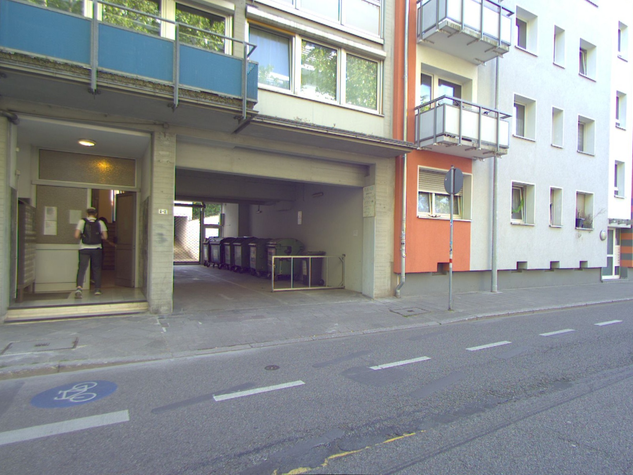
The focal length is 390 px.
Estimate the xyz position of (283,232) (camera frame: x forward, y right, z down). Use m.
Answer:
(15.50, -1.30, -0.20)

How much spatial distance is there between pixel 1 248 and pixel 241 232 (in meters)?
12.9

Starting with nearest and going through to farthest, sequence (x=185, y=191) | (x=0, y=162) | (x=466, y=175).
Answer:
1. (x=0, y=162)
2. (x=466, y=175)
3. (x=185, y=191)

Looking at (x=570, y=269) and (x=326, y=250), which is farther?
(x=570, y=269)

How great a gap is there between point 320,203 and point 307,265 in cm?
249

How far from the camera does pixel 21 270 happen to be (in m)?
8.59

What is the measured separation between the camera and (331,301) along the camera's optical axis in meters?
9.04

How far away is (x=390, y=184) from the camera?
10.3m

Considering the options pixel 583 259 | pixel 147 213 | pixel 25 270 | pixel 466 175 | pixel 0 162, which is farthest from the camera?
pixel 583 259

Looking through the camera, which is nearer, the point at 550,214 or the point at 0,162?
the point at 0,162

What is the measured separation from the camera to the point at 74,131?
300 inches

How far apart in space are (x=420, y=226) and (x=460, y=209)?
197cm

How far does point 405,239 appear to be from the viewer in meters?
10.3

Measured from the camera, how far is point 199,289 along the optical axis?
33.0 ft

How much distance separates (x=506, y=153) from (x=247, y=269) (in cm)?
1079

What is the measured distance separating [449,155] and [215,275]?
340 inches

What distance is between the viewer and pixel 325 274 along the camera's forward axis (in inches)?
489

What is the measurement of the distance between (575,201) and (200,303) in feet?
47.4

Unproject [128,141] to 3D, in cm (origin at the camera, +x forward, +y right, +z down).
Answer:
(847, -399, -196)

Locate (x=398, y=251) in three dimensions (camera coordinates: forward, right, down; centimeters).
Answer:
(1020, 217, 36)

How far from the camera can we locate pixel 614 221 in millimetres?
15793

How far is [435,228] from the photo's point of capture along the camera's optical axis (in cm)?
1083

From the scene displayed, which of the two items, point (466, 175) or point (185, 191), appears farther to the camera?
point (185, 191)
